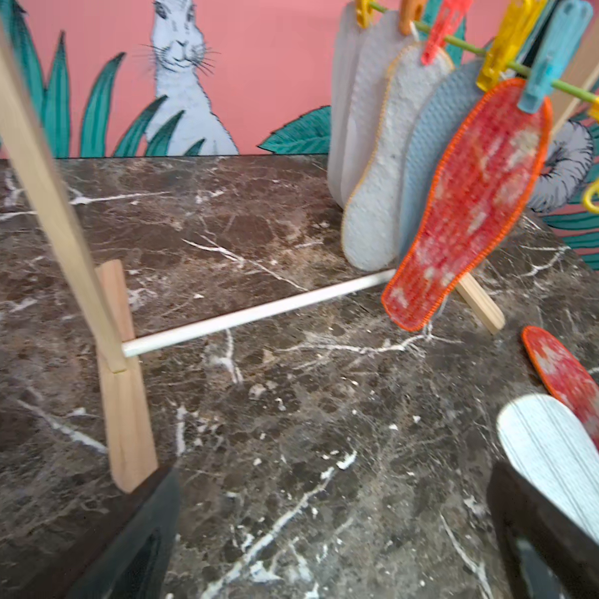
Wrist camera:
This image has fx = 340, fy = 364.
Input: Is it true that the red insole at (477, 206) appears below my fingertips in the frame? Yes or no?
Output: no
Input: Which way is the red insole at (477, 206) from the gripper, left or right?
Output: right
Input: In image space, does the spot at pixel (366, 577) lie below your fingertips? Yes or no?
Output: yes
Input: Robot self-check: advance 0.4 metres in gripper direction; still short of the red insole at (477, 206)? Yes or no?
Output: no
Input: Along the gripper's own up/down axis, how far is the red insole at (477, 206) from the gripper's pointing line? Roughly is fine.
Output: 0.02 metres up
